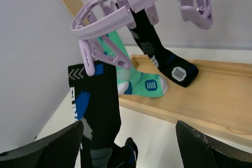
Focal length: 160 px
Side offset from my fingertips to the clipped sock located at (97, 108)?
Left by 49 mm.
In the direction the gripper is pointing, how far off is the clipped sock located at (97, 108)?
70 mm.
